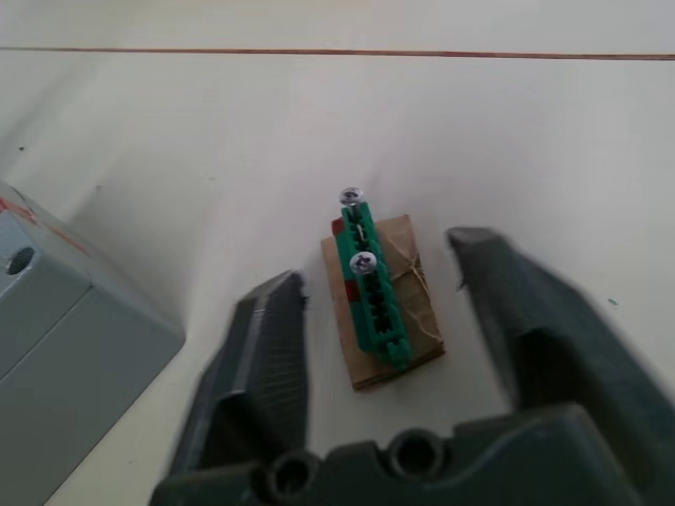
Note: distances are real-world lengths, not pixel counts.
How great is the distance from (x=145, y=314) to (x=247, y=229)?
0.133ft

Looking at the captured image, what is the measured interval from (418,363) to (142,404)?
0.255 ft

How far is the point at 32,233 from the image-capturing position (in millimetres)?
91

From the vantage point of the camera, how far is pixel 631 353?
6.5 centimetres

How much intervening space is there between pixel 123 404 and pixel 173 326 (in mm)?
24

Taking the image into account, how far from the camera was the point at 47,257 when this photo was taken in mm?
85

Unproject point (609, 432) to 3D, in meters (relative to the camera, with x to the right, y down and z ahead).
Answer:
(0.041, 0.027, 0.061)

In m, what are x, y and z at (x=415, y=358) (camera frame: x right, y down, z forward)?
(0.018, 0.025, 0.097)

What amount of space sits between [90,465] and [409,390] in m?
0.088

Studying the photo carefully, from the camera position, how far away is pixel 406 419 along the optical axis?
96mm

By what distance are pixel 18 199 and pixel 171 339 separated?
0.057 m

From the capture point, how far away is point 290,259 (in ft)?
0.405

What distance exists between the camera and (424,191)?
132mm

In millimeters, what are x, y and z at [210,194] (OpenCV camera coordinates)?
(-46, -20, 147)

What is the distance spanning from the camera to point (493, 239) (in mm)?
98

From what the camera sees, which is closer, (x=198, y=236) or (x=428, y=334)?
(x=428, y=334)

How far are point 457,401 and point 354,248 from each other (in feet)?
0.151

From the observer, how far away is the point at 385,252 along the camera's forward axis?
11.3 centimetres

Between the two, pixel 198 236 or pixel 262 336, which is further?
pixel 198 236

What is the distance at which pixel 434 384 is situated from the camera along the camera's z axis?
9.9 cm
